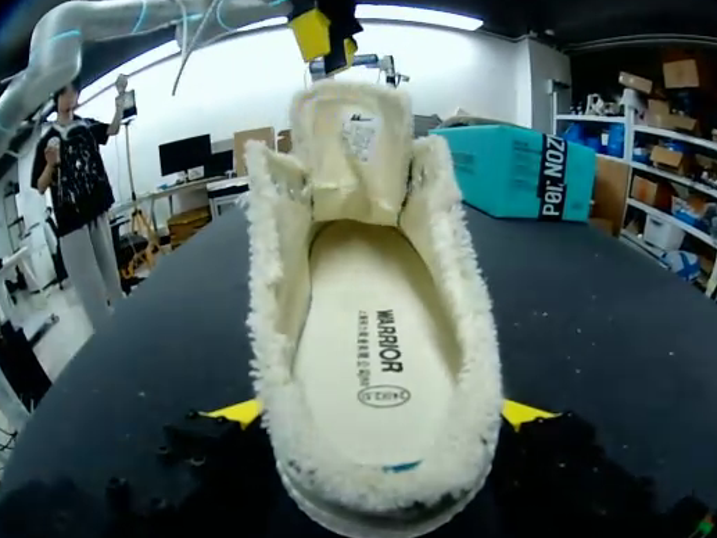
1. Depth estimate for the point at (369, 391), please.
3.3 inches from the camera.
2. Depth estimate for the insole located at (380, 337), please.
4.2 inches from the camera.
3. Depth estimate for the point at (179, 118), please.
101.7 inches from the camera.
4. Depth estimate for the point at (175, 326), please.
7.0 inches from the camera.
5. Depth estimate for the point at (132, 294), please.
9.2 inches from the camera.
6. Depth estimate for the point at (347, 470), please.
2.0 inches from the camera.
